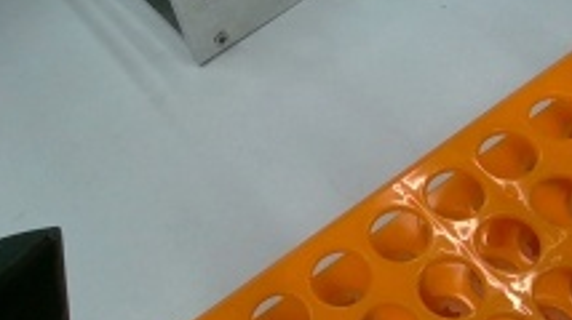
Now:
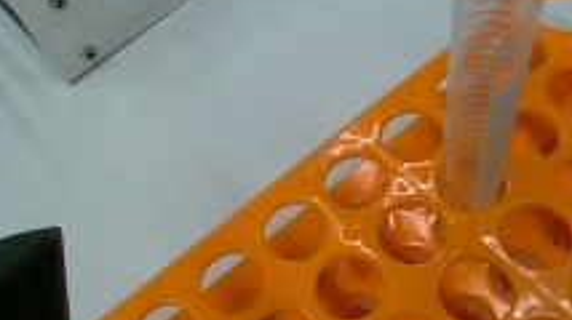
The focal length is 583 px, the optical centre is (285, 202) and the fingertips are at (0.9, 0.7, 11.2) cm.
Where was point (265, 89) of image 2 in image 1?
[387, 79]
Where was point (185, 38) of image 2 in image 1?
[307, 29]
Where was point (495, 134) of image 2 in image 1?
out of view
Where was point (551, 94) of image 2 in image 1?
out of view
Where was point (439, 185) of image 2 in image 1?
out of view
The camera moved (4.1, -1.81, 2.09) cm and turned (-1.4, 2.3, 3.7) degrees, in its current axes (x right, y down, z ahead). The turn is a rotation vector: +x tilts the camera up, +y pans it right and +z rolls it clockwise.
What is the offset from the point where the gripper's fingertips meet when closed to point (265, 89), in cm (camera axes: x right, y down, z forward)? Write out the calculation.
In image 1: (387, 79)
Lens distortion: small
Corrected for the turn = (387, 79) rotated by (1.4, -2.3, -3.7) degrees = (355, 59)
Shift in x = 355 - 265 = 90 px
Pixels from centre = 355 - 285 = 70 px
Depth = (focal length · move right - pixels from centre · move ahead) / shift = (583 · 4.1 - 70 · 2.09) / 90 = (2390.3 - 146.3) / 90 = 2244 / 90 = 24.9 cm
Right of the camera = (x - centre x) · depth / focal length = (265 - 285) · 24.9 / 583 = -0.9 cm
Down from the camera = (y - centre y) · depth / focal length = (89 - 202) · 24.9 / 583 = -4.8 cm
Offset = (right, down, depth) - fingertips = (-0.9, -4.8, 24.9) - (0.9, 0.7, 11.2) = (-1.8, -5.5, 13.7) cm
Between the fingers? no
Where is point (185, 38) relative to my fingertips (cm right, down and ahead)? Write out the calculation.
In image 1: (307, 29)
Lens distortion: small
Corrected for the turn = (307, 29) rotated by (1.4, -2.3, -3.7) degrees = (272, 13)
Shift in x = 272 - 185 = 87 px
Pixels from centre = 272 - 285 = -13 px
Depth = (focal length · move right - pixels from centre · move ahead) / shift = (583 · 4.1 - (-13) · 2.09) / 87 = (2390.3 - (-27.17)) / 87 = 2417.47 / 87 = 27.8 cm
Right of the camera = (x - centre x) · depth / focal length = (185 - 285) · 27.8 / 583 = -4.8 cm
Down from the camera = (y - centre y) · depth / focal length = (38 - 202) · 27.8 / 583 = -7.8 cm
Offset = (right, down, depth) - fingertips = (-4.8, -7.8, 27.8) - (0.9, 0.7, 11.2) = (-5.7, -8.5, 16.6) cm
Between the fingers? no
